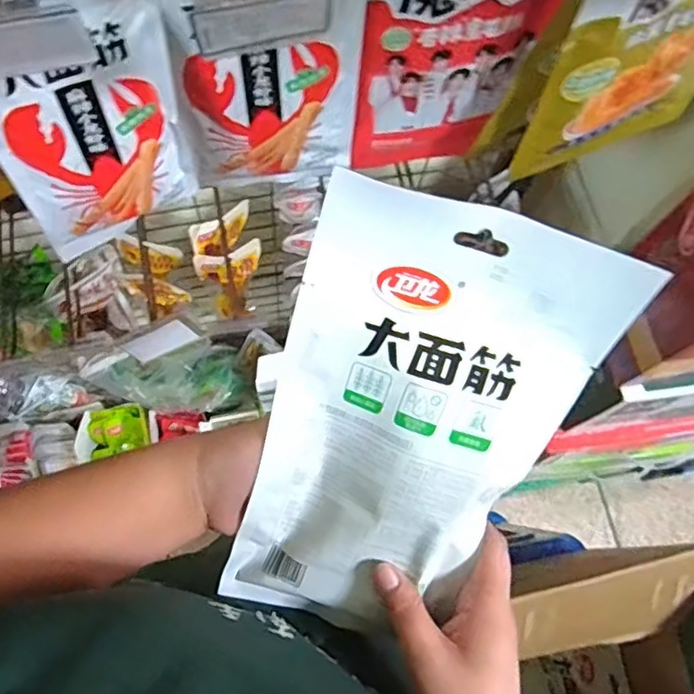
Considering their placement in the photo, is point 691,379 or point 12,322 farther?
point 691,379

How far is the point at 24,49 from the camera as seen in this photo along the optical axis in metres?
0.269

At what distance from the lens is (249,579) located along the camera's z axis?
369 mm

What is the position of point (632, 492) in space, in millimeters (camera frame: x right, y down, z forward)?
(606, 324, 1438)

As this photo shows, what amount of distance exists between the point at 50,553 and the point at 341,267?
0.210 meters

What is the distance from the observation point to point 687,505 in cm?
141.2

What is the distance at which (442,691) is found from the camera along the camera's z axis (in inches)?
12.50

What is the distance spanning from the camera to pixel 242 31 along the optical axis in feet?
0.951

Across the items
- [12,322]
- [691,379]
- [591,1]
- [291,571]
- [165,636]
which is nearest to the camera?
[165,636]

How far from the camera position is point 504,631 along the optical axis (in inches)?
13.13

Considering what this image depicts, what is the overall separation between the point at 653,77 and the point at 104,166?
41.2 cm

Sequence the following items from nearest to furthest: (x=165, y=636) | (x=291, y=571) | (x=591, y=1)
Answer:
(x=165, y=636) → (x=291, y=571) → (x=591, y=1)

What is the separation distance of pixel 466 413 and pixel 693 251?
1.070 ft

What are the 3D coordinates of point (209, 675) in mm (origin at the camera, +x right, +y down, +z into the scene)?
(-55, 129, 232)

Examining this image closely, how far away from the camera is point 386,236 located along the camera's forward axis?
0.945 feet

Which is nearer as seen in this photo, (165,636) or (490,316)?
(165,636)

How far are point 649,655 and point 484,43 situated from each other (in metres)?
0.747

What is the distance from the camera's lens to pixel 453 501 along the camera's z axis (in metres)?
0.322

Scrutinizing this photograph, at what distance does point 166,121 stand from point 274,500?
0.880 feet

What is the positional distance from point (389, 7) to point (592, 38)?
0.436 feet

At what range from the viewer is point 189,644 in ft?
0.802

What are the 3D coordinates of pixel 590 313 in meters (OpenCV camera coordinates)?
(0.105, -0.014, 0.295)
